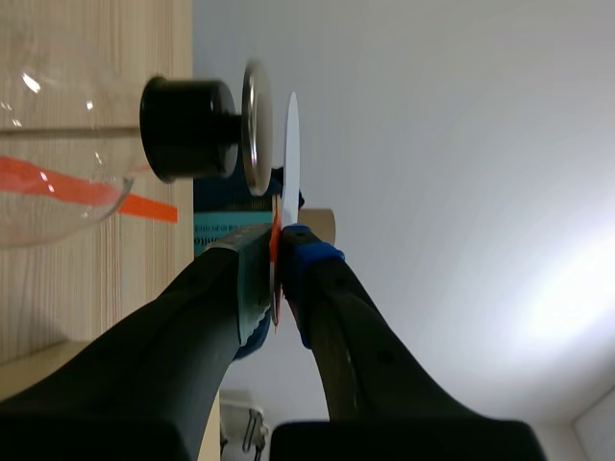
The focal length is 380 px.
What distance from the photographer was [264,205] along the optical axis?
1.955ft

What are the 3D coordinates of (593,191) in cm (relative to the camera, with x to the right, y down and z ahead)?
(84.8, -11.1, 112.4)

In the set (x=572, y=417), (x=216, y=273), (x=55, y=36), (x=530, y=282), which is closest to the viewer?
(x=216, y=273)

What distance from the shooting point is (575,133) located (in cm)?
101.2

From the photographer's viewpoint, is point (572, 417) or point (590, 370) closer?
point (590, 370)

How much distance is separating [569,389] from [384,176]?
1.680 metres

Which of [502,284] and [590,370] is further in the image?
[590,370]

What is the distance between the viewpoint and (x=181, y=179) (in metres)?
0.141

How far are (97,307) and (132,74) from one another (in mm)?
217

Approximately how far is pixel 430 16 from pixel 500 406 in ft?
6.701

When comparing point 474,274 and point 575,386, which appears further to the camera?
point 575,386

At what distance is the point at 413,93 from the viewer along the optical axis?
0.954 m

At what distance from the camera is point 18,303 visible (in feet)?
0.695

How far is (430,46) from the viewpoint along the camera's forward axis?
35.00 inches

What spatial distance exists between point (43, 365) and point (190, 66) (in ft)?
1.443

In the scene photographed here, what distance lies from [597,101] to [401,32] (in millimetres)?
555

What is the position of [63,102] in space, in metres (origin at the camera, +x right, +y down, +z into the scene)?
(-0.172, -0.087, 0.256)

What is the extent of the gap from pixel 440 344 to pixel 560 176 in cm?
88.0

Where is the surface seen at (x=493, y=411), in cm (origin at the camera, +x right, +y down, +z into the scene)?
(101.1, 103.1, 208.8)

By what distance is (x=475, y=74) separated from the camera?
92.8 cm

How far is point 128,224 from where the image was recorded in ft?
1.111

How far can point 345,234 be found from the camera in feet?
4.063

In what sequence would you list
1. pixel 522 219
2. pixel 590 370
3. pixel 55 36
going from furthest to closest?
pixel 590 370
pixel 522 219
pixel 55 36
